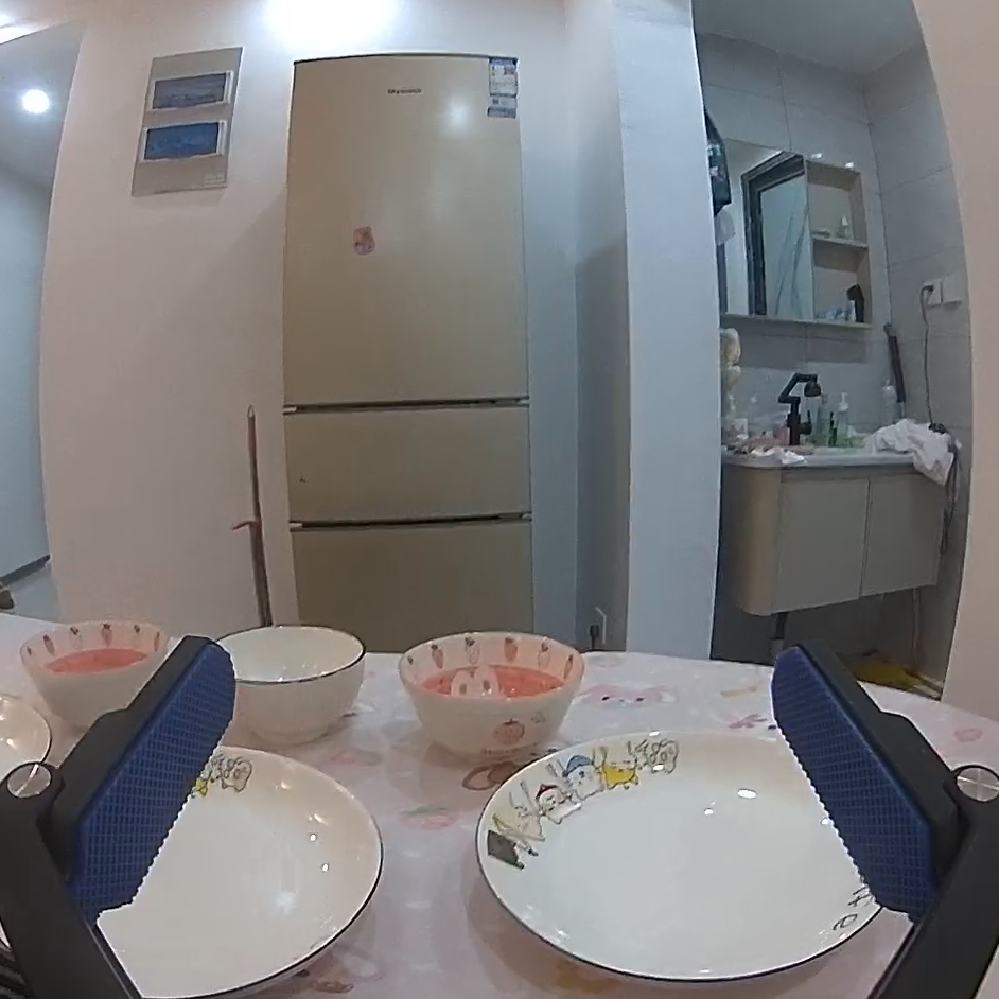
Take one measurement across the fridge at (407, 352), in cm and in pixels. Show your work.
Physical size ≈ 51.0 cm
Edge pixels: (284, 356), (525, 349)
Size in pixels = √((525 − 284)² + (356 − 349)²) = 241 px
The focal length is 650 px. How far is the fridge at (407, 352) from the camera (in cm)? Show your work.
Depth = focal length × physical size / size in pixels = 650 × 51.0 / 241 = 137.6 cm
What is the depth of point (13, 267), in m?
2.85
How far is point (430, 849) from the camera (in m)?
0.29
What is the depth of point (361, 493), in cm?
134.2
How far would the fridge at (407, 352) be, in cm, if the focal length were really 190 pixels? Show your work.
Depth = focal length × physical size / size in pixels = 190 × 51.0 / 241 = 40.2 cm
